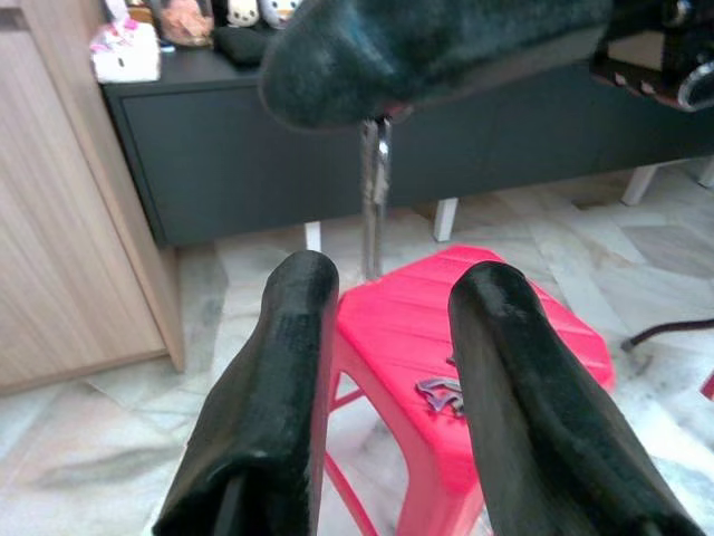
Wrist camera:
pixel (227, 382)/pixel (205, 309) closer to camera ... pixel (227, 382)
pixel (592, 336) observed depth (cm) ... 53.2
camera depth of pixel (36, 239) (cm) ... 68.2
